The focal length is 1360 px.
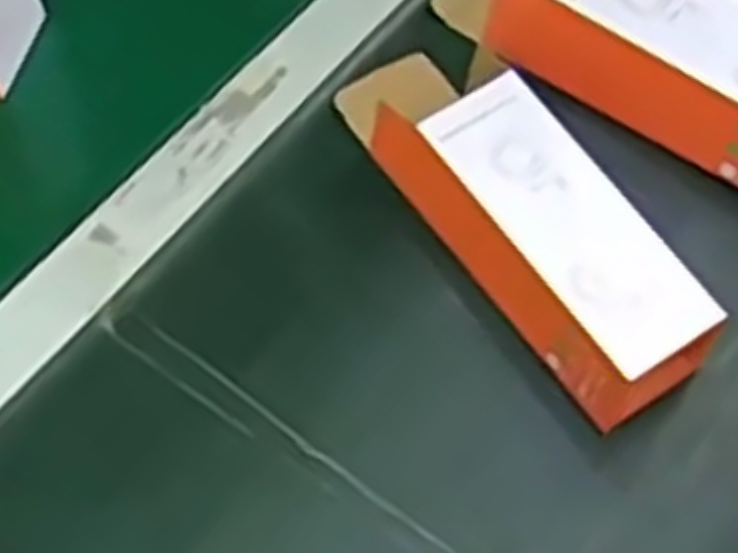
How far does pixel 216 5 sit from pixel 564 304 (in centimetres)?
44.7

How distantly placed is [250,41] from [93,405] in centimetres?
38.4

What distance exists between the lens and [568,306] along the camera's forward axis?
641mm

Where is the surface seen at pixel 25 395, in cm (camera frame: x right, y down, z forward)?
(-17.0, 5.9, 69.6)

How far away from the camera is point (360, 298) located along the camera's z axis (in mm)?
700

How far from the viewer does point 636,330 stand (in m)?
0.631

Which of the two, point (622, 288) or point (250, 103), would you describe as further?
point (250, 103)

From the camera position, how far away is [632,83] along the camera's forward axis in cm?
72.5

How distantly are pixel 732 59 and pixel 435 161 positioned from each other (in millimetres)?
170

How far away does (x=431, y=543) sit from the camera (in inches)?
25.66

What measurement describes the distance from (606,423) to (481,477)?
0.227ft

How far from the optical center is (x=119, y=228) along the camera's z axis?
0.730m

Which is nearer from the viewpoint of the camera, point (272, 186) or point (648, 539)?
point (648, 539)

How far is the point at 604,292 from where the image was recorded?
640mm

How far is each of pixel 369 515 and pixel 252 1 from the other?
45.6cm

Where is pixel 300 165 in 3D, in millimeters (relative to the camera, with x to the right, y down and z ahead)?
(-37, -60, 740)

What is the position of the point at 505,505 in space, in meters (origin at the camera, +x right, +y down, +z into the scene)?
(0.067, 0.112, 0.660)

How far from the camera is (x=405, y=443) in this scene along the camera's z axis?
0.671 meters

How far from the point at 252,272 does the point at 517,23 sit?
0.666ft

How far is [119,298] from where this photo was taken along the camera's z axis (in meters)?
0.715

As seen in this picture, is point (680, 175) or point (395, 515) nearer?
point (395, 515)
